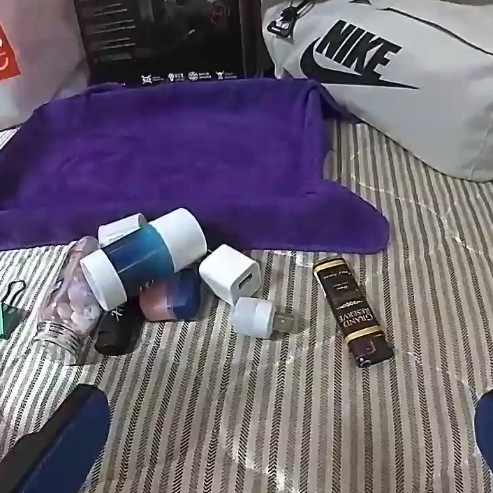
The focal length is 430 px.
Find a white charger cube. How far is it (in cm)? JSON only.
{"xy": [231, 274], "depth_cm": 26.2}
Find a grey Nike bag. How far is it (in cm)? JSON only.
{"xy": [475, 60], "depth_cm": 28.3}
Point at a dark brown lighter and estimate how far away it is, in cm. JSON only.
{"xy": [366, 341], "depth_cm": 24.3}
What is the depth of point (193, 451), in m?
0.209
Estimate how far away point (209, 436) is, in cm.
21.4
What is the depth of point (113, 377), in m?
0.240
